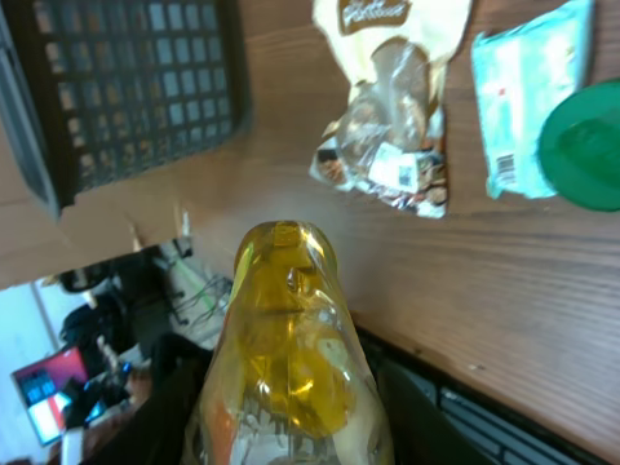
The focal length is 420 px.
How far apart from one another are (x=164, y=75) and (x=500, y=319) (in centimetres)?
43.7

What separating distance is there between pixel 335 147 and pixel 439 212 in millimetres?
122

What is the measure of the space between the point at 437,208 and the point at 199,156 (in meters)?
0.507

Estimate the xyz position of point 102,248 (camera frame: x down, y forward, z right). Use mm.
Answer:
(33, 849, -425)

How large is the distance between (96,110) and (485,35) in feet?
1.228

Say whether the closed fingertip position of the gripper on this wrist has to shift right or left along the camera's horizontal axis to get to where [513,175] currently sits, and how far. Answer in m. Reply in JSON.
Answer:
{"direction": "right", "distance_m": 0.156}

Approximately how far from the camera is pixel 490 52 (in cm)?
29.2

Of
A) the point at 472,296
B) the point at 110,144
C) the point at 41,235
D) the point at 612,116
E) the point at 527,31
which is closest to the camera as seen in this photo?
the point at 612,116

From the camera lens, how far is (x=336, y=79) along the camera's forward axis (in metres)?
0.449

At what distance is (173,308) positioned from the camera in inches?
142.62

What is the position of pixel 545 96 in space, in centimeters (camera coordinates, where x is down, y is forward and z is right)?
(-9.0, 27.6, 15.5)

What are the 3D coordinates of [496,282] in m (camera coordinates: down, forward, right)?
(0.044, 0.374, 0.166)

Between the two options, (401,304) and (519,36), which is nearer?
(519,36)

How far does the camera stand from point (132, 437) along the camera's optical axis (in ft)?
0.230

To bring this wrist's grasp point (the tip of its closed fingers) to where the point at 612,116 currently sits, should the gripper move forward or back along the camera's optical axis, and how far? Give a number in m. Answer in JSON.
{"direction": "forward", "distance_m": 0.110}

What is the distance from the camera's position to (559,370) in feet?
1.157

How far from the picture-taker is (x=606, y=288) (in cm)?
30.7

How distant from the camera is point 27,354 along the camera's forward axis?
3.592 m

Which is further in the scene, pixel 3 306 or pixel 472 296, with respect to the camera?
pixel 3 306

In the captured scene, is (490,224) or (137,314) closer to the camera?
(490,224)

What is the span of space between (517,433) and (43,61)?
0.566 m

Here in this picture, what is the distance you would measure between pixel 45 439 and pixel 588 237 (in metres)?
3.109

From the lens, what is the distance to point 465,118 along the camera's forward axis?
351mm

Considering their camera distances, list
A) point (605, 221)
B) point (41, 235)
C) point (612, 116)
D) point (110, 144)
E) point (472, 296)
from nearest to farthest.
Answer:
point (612, 116) → point (605, 221) → point (472, 296) → point (110, 144) → point (41, 235)

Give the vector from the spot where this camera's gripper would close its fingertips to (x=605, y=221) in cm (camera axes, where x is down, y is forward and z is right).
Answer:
(-4.2, 20.0, 20.9)

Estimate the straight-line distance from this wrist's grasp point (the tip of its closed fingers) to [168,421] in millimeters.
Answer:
29

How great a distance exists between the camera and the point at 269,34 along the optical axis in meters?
0.511
